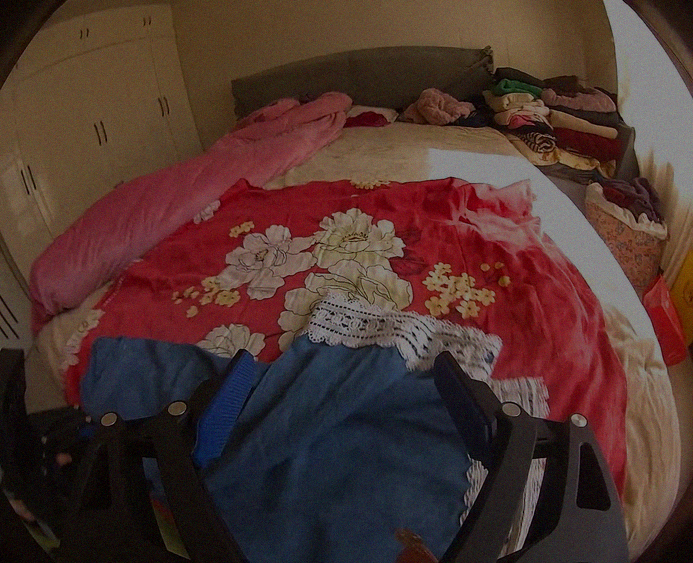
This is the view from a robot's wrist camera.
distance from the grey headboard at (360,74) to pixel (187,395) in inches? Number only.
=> 83.5
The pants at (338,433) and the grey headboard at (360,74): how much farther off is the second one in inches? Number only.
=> 51.6
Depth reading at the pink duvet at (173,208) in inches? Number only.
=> 22.4
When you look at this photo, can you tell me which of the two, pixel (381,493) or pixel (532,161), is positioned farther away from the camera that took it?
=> pixel (532,161)
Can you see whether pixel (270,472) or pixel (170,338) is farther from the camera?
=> pixel (170,338)
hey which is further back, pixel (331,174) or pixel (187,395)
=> pixel (331,174)
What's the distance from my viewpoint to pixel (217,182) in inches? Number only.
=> 25.4
